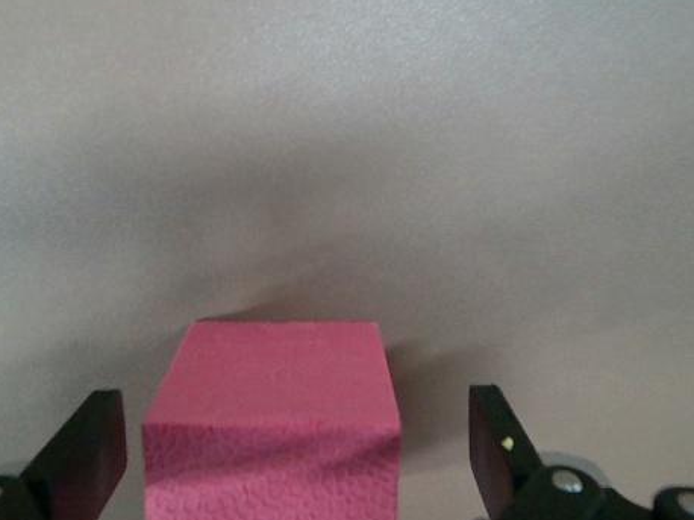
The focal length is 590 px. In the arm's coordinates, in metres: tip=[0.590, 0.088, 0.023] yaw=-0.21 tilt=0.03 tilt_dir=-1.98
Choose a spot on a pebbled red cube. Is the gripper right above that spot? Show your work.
Pebbled red cube: pixel (275, 423)
Going straight down, the gripper lands at: (298, 394)
Offset right in the picture ≈ -0.003 m
Offset up in the picture ≈ 0.010 m, ignoring height (the point only appears below the landing spot because of the viewpoint)
Picture right, in the arm's axes = (cos(yaw), sin(yaw)) = (cos(-0.21), sin(-0.21)) = (0.978, -0.208)
Picture up, in the arm's axes = (-sin(yaw), cos(yaw)) = (0.208, 0.978)
Move = offset right · picture right + offset up · picture up = -0.003 · (0.978, -0.208) + 0.010 · (0.208, 0.978) = (-0.001, 0.010) m
Goal = tip + move = (0.590, 0.088) + (-0.001, 0.010) = (0.589, 0.098) m
Length of the move = √((-0.001)² + 0.010²) = 0.010 m
Lined up (within 0.02 m)? 0.010 < 0.02, so yes
